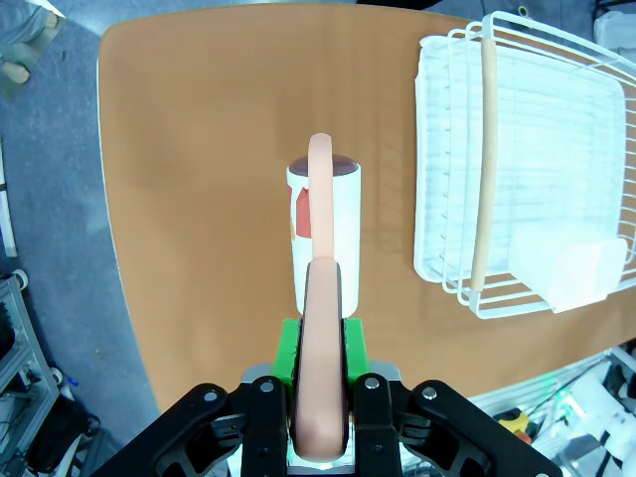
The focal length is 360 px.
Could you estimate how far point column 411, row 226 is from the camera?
about 44.8 centimeters

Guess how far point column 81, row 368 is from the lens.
about 127.9 centimeters

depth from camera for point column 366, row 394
about 9.9 centimeters

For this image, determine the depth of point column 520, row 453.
about 7.0 centimeters

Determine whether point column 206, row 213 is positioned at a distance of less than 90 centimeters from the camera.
yes

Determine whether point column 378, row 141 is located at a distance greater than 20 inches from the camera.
no

